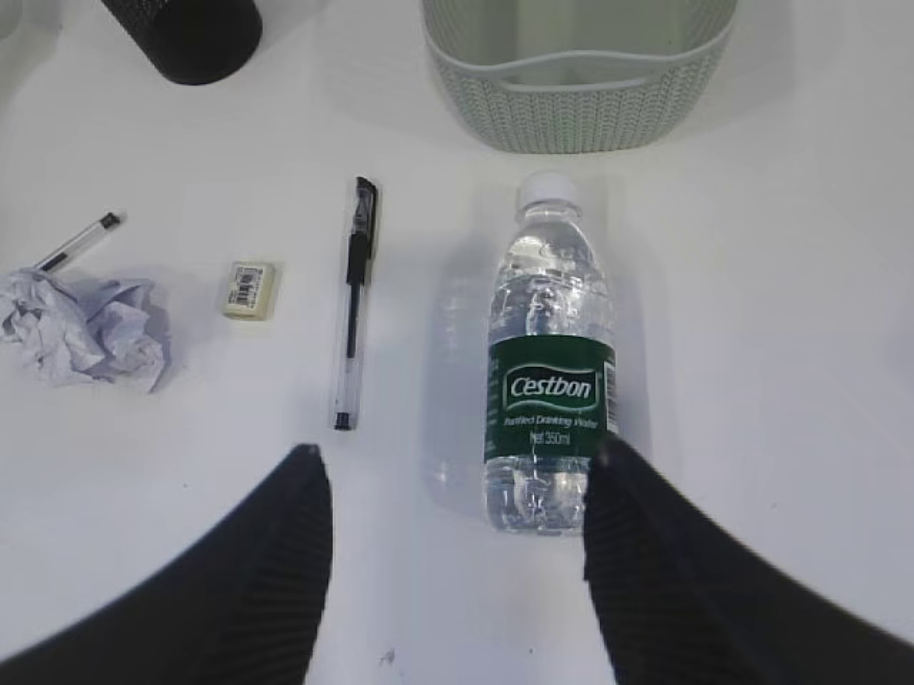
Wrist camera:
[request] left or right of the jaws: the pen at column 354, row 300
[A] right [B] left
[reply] [B] left
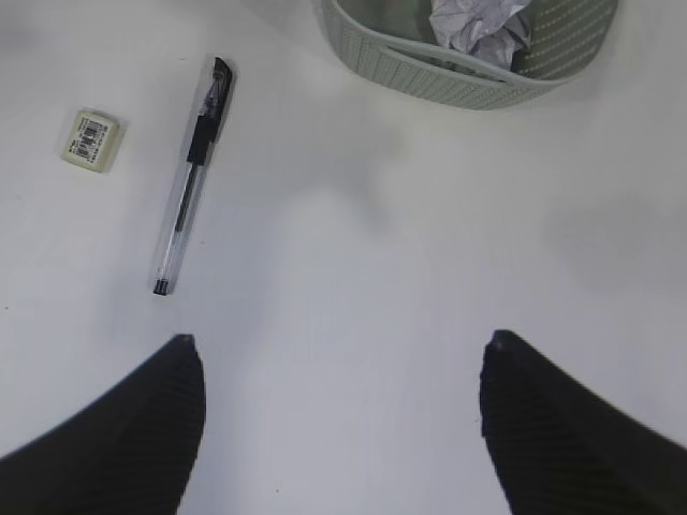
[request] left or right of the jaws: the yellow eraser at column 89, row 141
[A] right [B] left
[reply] [B] left
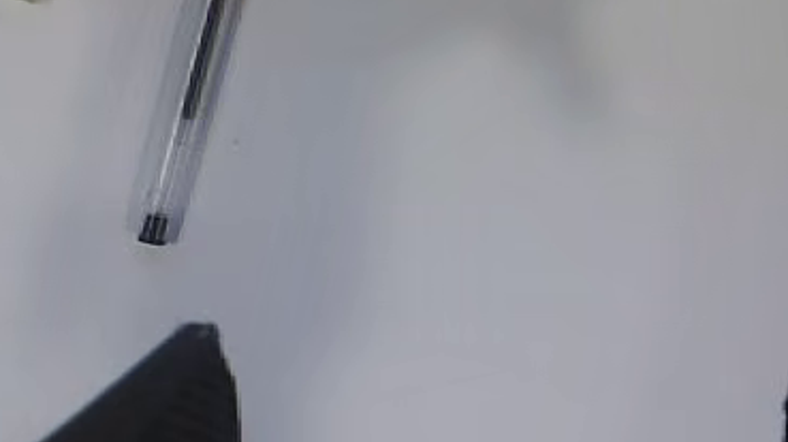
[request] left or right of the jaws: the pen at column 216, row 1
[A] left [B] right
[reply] [A] left
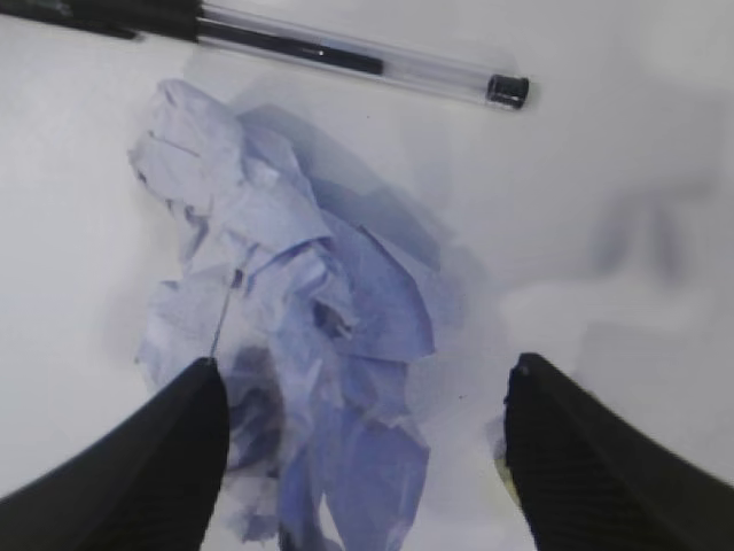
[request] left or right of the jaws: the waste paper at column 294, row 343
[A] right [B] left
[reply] [B] left
